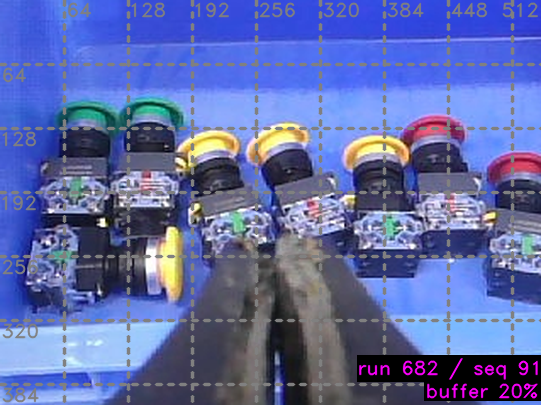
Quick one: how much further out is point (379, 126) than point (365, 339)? About 43.1 cm.
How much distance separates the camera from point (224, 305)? About 9.8 cm.
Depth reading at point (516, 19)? About 55.5 cm.
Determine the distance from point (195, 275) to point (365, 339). About 36.3 cm.
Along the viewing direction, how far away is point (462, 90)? About 53.9 cm.
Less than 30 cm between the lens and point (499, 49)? No.
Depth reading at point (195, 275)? About 44.8 cm.
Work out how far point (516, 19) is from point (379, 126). About 12.9 cm.
